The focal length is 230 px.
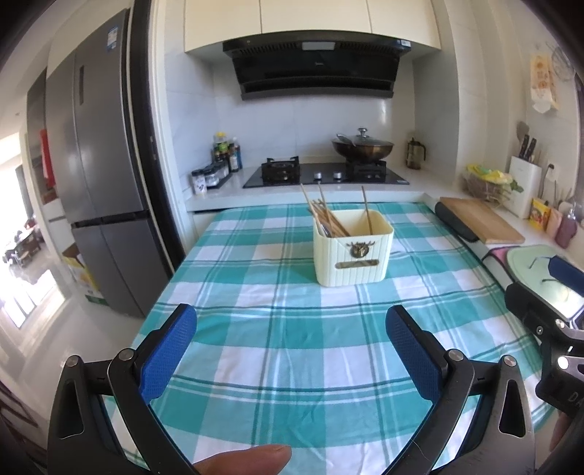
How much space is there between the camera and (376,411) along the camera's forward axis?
0.239m

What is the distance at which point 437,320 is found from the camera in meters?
0.362

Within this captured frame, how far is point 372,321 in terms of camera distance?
0.391 m

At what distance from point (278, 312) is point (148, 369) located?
384mm

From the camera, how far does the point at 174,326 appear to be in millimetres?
87

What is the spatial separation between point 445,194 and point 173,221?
117.5 cm

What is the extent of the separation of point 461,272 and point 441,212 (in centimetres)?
30.0

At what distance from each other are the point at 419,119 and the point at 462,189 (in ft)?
1.830

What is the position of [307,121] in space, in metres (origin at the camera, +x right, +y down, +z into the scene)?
(0.104, -0.729, 1.227)

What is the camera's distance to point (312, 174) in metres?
1.082

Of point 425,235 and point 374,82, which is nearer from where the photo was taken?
point 425,235

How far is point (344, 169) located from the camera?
3.728 feet

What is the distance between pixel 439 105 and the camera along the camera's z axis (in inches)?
32.58

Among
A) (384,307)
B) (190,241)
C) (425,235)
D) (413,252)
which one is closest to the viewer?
(384,307)

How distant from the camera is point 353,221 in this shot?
0.535 metres

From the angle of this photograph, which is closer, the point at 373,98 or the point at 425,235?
the point at 425,235

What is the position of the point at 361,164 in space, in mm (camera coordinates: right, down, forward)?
(353, -380, 1023)

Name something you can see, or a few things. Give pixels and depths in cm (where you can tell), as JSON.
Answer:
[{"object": "cream ribbed utensil holder", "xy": [353, 249], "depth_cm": 43.2}, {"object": "teal-and-white checked tablecloth", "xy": [277, 329], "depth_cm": 39.9}, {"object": "single chopstick", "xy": [366, 208]}]
